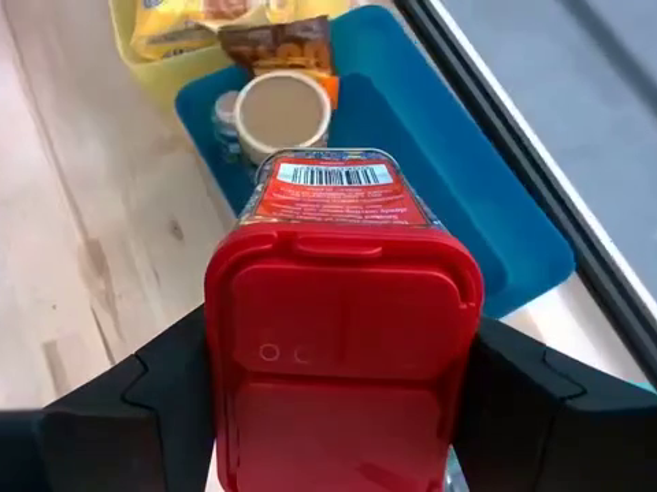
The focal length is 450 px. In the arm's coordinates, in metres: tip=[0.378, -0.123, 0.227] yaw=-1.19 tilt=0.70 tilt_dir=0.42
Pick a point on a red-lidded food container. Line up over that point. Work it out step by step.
Red-lidded food container: at (336, 275)
Going straight down, the gripper lands at: (334, 320)
Gap right in the picture ≈ -0.002 m
Gap up in the picture ≈ 0.000 m
Picture right, in the arm's axes = (cos(yaw), sin(yaw)) = (cos(-1.19), sin(-1.19)) = (0.372, -0.928)
Picture up, in the arm's axes = (-sin(yaw), cos(yaw)) = (0.928, 0.372)
Move = gap right × picture right + gap up × picture up = -0.002 × (0.372, -0.928) + 0.000 × (0.928, 0.372) = (-0.001, 0.002) m
Goal = tip + move = (0.378, -0.123) + (-0.001, 0.002) = (0.377, -0.121) m
Distance to move = √((-0.001)² + 0.002²) = 0.002 m
Lined up to begin with (within 0.02 m)? 0.002 < 0.02, so yes
